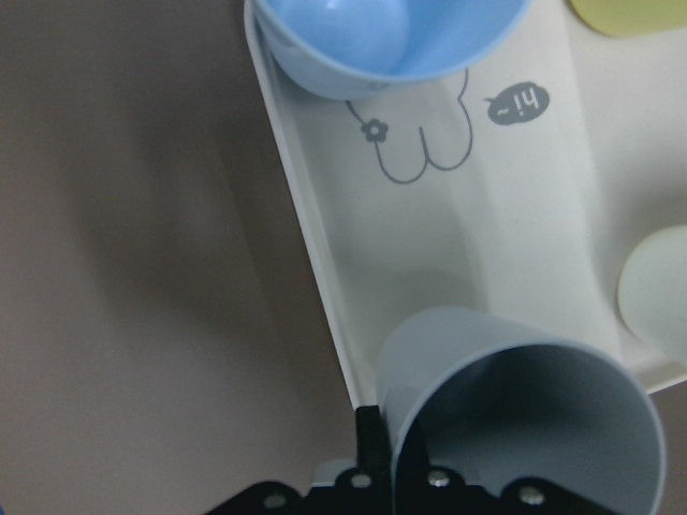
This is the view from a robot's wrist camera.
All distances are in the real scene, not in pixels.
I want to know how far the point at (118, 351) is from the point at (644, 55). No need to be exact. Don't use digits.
twenty-five centimetres
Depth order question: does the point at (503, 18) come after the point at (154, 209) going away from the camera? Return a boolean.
false
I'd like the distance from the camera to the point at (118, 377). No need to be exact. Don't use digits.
twenty centimetres
